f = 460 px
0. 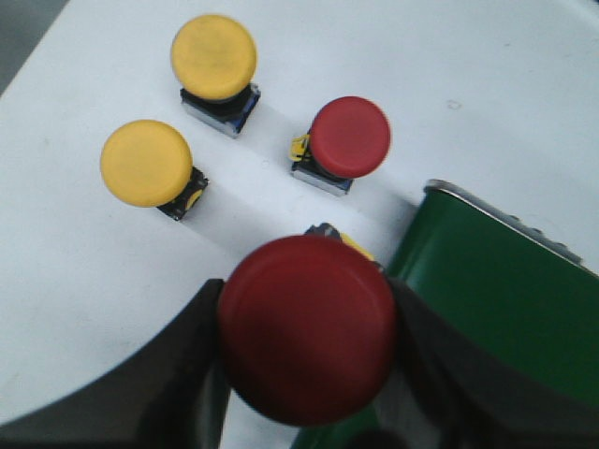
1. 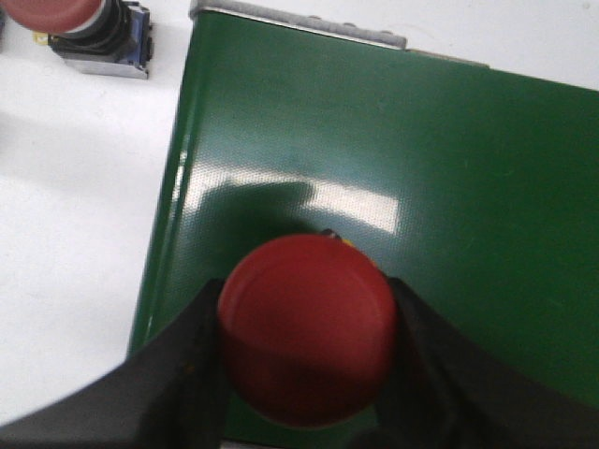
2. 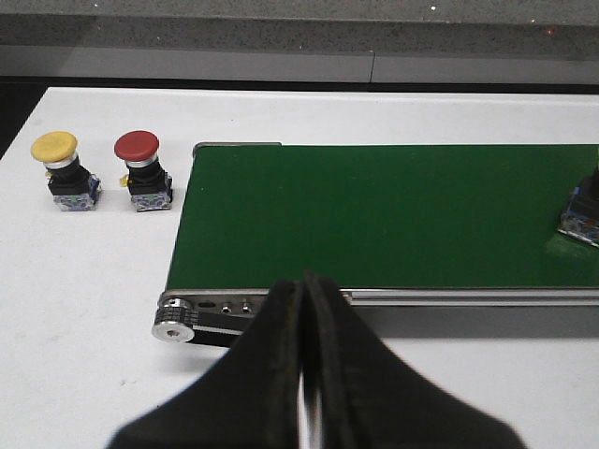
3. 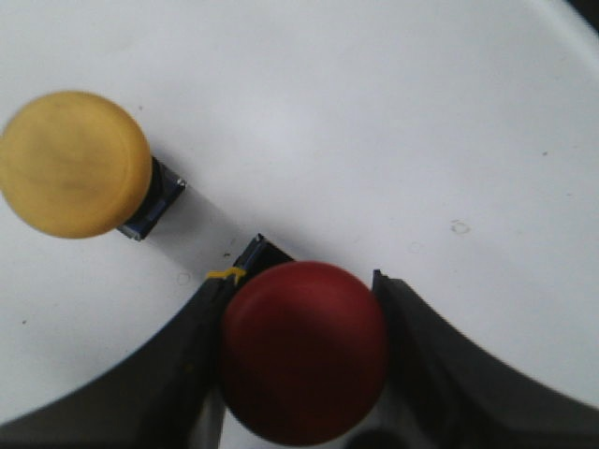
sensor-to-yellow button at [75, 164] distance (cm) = 12
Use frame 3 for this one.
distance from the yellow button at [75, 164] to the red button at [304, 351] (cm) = 7
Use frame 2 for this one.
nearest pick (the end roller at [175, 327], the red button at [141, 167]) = end roller
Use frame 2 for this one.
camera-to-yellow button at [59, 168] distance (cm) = 41
